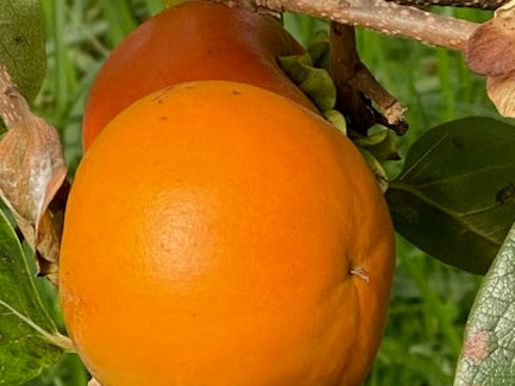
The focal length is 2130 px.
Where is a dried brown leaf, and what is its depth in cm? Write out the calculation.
Pixel: (31, 181)
Edges: (23, 111), (43, 272)
Apparent span = sqrt((43 - 23)^2 + (272 - 111)^2) = 162 px
Actual span ≈ 3.3 cm
Depth = focal length * actual span / apparent span = 2130 * 3.3 / 162 = 43.4 cm
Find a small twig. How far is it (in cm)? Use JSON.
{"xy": [368, 13], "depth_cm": 41.8}
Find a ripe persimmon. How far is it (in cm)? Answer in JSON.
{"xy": [227, 261], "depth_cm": 40.9}
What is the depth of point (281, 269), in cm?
41.0
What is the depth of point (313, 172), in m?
0.42
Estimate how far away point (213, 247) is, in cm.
41.0
